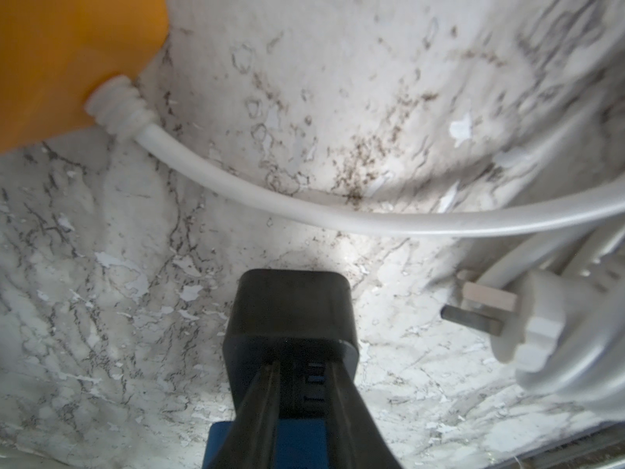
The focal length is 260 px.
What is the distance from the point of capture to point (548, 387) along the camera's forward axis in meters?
0.092

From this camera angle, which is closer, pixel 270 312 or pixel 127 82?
pixel 127 82

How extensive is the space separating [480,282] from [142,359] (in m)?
0.173

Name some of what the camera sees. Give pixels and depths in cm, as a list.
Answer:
- black strip (291, 307): 9.5 cm

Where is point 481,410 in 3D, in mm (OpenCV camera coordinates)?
(104, 102, 172)

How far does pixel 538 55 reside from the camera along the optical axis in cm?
7.4

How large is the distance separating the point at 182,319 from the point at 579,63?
167 mm

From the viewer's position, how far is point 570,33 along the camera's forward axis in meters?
0.071

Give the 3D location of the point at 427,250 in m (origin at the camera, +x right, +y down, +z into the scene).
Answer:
(0.045, 0.006, 0.107)

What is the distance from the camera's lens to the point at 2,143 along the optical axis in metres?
0.051

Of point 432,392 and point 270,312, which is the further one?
point 432,392

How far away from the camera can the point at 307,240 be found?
0.103m

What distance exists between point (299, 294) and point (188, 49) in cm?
8.1

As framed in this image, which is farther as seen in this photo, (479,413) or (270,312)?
(479,413)

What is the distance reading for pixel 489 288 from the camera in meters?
0.098

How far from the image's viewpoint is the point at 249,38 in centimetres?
6.9

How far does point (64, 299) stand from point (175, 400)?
0.304ft

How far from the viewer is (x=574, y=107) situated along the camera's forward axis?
8.1 cm
